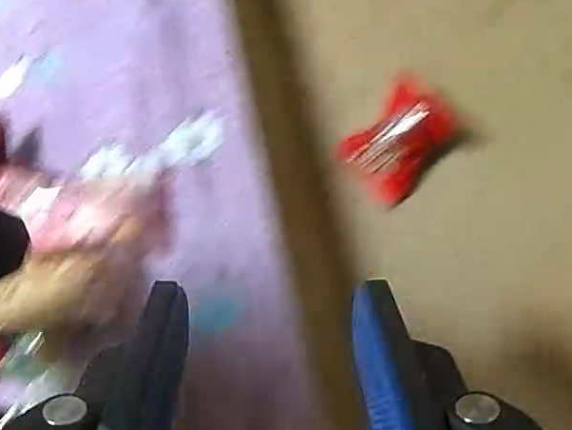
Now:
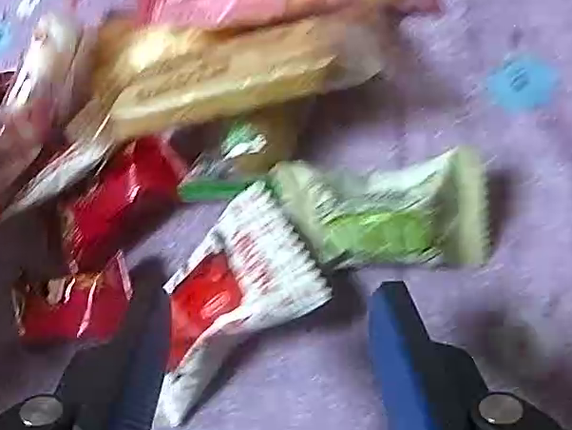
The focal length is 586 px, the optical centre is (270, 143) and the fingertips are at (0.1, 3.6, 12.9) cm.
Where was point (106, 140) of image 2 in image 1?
out of view
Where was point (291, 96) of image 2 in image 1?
[50, 320]
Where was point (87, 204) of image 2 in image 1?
out of view
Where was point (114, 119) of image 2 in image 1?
out of view
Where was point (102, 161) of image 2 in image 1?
out of view
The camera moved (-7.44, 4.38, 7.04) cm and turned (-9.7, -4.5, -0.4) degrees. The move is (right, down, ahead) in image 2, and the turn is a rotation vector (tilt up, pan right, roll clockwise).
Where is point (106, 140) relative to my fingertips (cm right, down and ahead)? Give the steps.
Same point in image 1: out of view, so can't triangulate
Estimated depth ≈ 17.5 cm
Right of the camera = (x - centre x) × depth / focal length = (106 - 270) × 17.5 / 586 = -4.9 cm
Down from the camera = (y - centre y) × depth / focal length = (140 - 143) × 17.5 / 586 = -0.1 cm
From the fingertips = (right, down, depth) - fingertips = (-4.9, -0.1, 17.5) - (0.1, 3.6, 12.9) = (-5.0, -3.7, 4.6) cm
Would closing now pinch that exact spot? no
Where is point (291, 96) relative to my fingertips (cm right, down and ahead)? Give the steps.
Same point in image 1: (50, 320)
Lens distortion: too large to triangulate
Estimated depth ≈ 15.5 cm
Right of the camera = (x - centre x) × depth / focal length = (291 - 270) × 15.5 / 586 = 0.6 cm
Down from the camera = (y - centre y) × depth / focal length = (96 - 143) × 15.5 / 586 = -1.2 cm
From the fingertips = (right, down, depth) - fingertips = (0.6, -1.2, 15.5) - (0.1, 3.6, 12.9) = (0.5, -4.8, 2.6) cm
Would closing now pinch that exact spot? no
